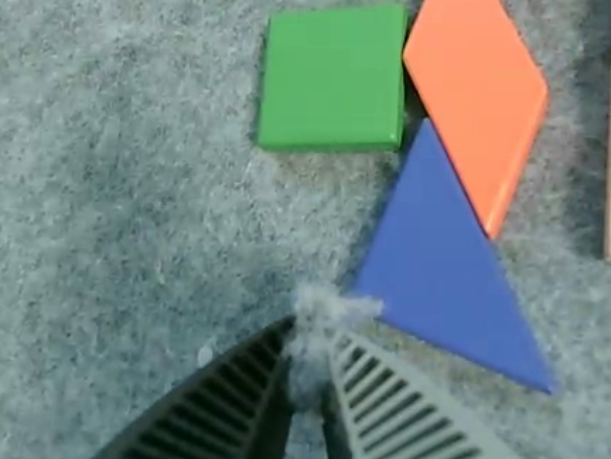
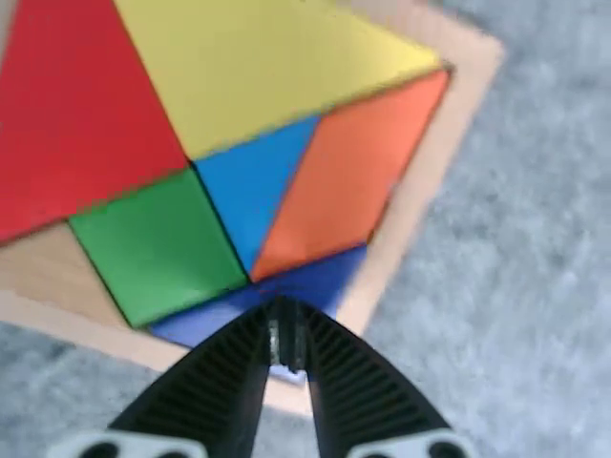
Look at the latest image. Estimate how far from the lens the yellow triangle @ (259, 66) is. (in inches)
4.2 inches
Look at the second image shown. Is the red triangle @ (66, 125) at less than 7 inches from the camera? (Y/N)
Y
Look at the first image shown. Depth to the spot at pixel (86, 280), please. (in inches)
7.2 inches
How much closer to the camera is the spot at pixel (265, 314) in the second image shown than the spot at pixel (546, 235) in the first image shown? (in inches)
1.2 inches
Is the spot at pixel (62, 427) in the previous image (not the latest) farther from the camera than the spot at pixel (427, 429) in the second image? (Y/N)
Y
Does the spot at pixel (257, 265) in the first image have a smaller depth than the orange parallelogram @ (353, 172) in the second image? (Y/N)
N
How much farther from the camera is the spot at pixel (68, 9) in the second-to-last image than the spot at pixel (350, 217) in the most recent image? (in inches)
3.5 inches
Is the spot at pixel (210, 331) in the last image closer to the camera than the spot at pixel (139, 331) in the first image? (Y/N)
Y
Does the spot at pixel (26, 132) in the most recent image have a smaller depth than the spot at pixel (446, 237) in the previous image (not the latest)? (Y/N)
Y
